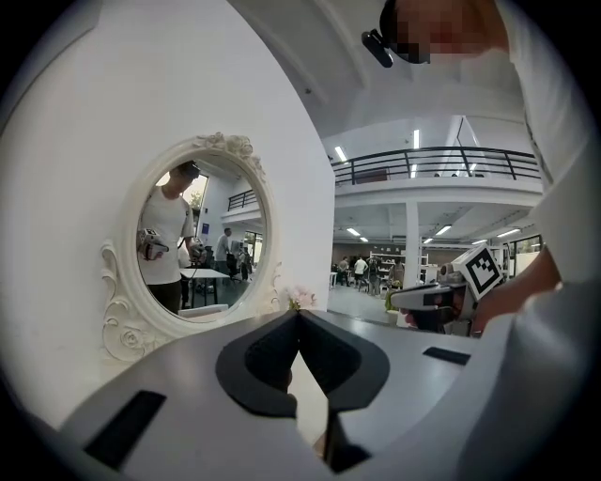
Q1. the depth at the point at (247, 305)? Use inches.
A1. approx. 19.5in

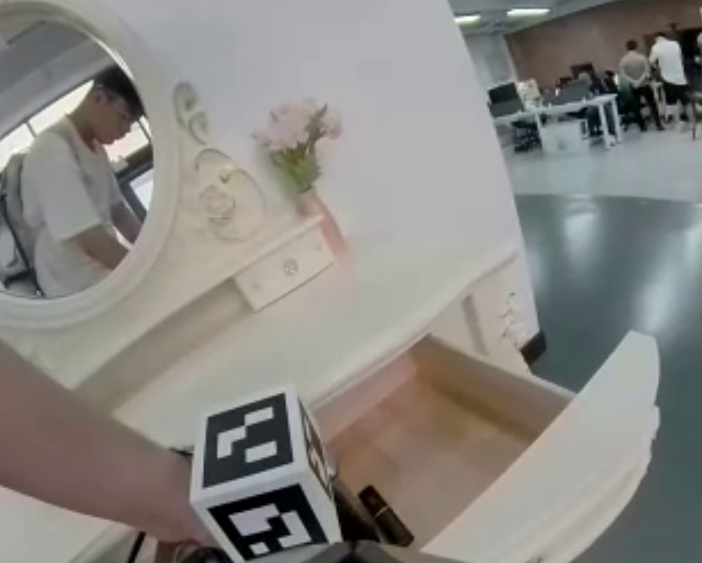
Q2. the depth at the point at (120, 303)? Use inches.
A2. approx. 22.5in

